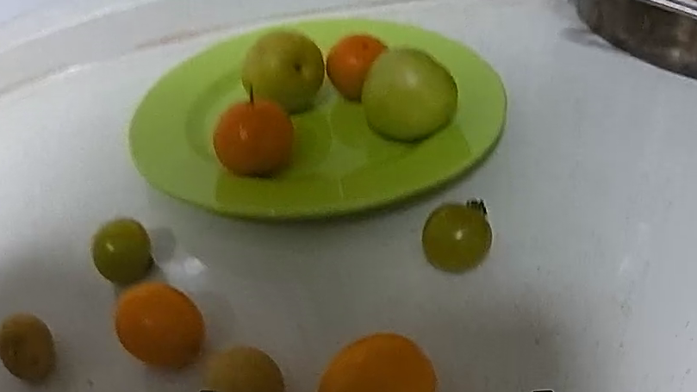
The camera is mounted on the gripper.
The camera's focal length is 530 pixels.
<question>How far off is the smaller yellowish fruit located at [245, 376] from whoever took this picture (inches)? Round it. Answer in a sentence.</question>
<answer>The smaller yellowish fruit located at [245, 376] lies at roughly 7 inches from the camera.</answer>
<question>will need to grip the green apple located at [408, 91], how wide is it
Give it in inches. Round it. Answer in a sentence.</question>
<answer>Measured across, the green apple located at [408, 91] comes to 2 inches.</answer>
<question>What's the straight distance from the green plate located at [346, 170] over to the big orange located at [159, 325] (inches)? Round it. Answer in a sentence.</question>
<answer>The distance from the green plate located at [346, 170] to the big orange located at [159, 325] is 5 inches.</answer>
<question>What depth does the camera see the green plate at (inches)? Round it. Answer in a sentence.</question>
<answer>By my estimate, the green plate is 10 inches from the camera.</answer>
<question>Who's closer to the camera, the green apple located at [408, 91] or the big orange located at [159, 325]? Answer in a sentence.</question>
<answer>Out of the green apple located at [408, 91] and the big orange located at [159, 325], closest to the camera is the big orange.</answer>
